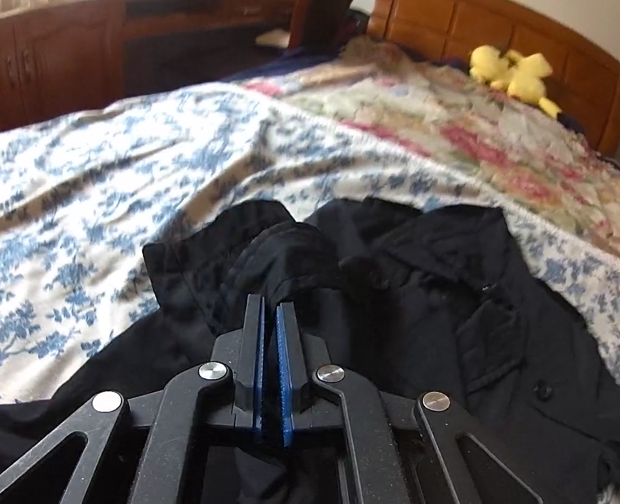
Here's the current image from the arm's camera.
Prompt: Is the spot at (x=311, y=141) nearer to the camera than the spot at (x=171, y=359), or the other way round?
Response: spot at (x=171, y=359)

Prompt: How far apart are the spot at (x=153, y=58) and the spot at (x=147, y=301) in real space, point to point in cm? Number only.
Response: 118.8

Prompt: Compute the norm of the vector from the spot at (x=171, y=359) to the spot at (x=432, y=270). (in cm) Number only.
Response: 28.0

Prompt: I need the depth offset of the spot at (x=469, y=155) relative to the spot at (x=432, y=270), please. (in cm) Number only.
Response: 35.3

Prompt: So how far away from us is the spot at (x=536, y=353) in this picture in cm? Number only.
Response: 30.1

